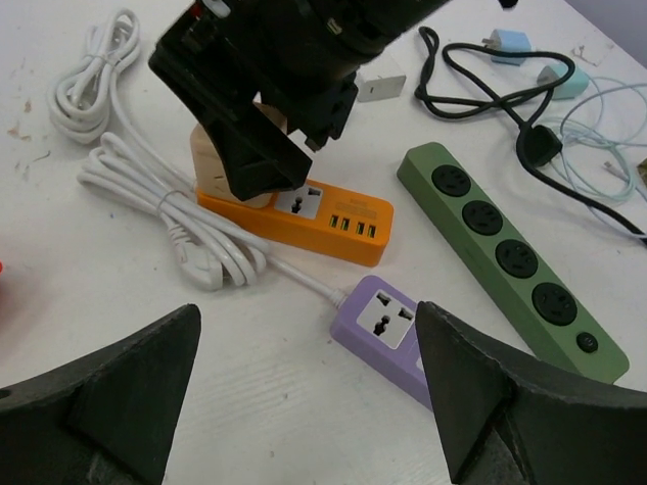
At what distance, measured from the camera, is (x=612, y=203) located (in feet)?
1.353

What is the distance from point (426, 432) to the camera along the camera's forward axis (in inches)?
10.63

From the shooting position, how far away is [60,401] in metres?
0.070

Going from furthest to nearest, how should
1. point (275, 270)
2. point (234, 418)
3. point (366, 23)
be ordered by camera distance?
point (275, 270) > point (234, 418) > point (366, 23)

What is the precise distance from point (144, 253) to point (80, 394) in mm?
256

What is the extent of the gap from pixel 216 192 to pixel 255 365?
0.128 m

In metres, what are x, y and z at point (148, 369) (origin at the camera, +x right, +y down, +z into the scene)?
(-0.045, 0.033, 0.104)

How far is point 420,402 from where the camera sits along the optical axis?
279 millimetres

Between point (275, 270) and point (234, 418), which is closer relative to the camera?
point (234, 418)

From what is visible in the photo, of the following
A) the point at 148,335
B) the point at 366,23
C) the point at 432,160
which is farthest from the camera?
the point at 432,160

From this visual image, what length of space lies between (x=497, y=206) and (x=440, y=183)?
0.182 ft

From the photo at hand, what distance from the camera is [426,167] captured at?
36.3 cm

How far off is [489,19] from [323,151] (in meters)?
0.394

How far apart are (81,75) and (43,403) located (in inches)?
14.71

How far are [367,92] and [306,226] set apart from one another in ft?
0.671

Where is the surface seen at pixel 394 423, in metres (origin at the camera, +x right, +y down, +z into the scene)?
(0.048, 0.124, 0.270)

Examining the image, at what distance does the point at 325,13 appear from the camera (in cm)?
17.0

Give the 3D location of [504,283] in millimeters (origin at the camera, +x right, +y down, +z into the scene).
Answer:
(145, 33, 315)

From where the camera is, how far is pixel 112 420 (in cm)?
8.6

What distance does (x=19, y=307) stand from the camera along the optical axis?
0.280m

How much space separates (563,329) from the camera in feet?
0.969

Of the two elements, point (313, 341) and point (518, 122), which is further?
point (518, 122)

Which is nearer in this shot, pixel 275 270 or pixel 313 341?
pixel 313 341
